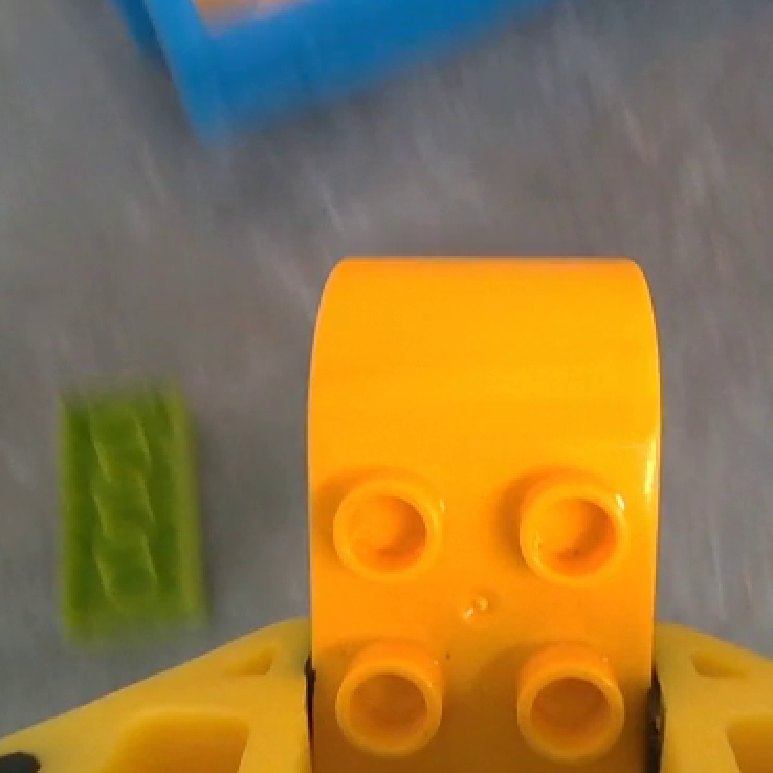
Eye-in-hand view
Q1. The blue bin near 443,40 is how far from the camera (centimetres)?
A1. 29.3cm

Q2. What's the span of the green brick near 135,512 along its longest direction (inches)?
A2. 2.8in

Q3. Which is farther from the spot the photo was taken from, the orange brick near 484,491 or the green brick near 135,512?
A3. The green brick

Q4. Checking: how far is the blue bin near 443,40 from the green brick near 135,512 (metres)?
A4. 0.189m

